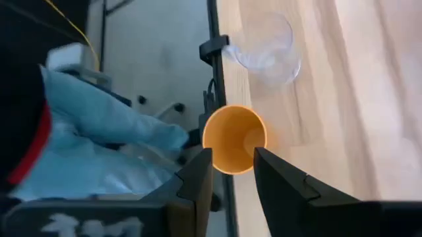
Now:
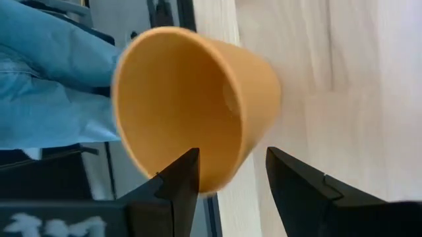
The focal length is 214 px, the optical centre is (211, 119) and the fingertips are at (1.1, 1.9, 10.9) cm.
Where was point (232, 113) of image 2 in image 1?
[249, 155]
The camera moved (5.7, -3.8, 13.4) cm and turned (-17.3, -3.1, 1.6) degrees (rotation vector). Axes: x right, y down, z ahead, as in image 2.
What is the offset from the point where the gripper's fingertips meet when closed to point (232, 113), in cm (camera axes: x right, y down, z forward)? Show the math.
In image 1: (249, 155)
Lens distortion: small
With the camera's turn undone = (249, 155) rotated by (17.3, 3.1, -1.6) degrees = (261, 89)
Disparity in x = 261 - 232 = 29 px
Pixels from centre = 261 - 211 = 50 px
Depth = (focal length * move right - pixels from centre * move ahead) / disparity = (214 * 5.7 - 50 * 13.4) / 29 = (1219.8 - 670) / 29 = 549.8 / 29 = 19.0 cm
Right of the camera = (x - centre x) * depth / focal length = (232 - 211) * 19.0 / 214 = 1.9 cm
Down from the camera = (y - centre y) * depth / focal length = (113 - 119) * 19.0 / 214 = -0.5 cm
Offset = (right, down, depth) - fingertips = (1.9, -0.5, 19.0) - (1.1, 1.9, 10.9) = (0.8, -2.4, 8.1) cm
Between the fingers? no
